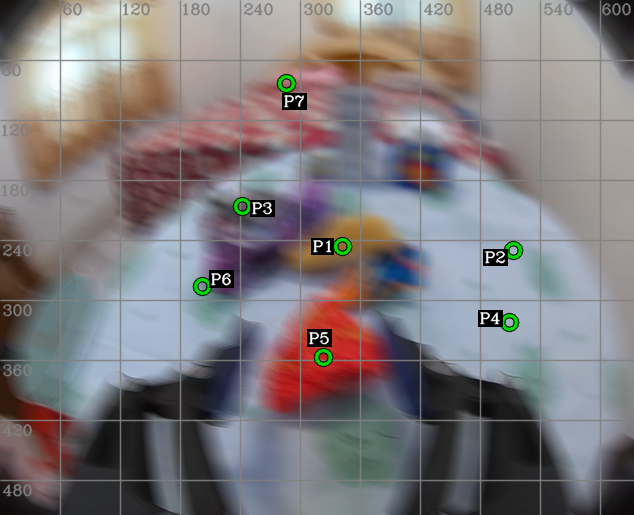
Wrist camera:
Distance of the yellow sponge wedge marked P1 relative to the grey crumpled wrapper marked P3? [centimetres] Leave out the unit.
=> 12.3
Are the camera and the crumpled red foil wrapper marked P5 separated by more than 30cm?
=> no
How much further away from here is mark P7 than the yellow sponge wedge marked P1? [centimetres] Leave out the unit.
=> 157.4
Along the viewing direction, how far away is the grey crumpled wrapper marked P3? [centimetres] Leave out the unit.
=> 24.5
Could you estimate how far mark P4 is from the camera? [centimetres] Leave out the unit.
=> 14.8
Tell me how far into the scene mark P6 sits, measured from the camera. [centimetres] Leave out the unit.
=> 20.3
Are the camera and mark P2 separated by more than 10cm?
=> yes
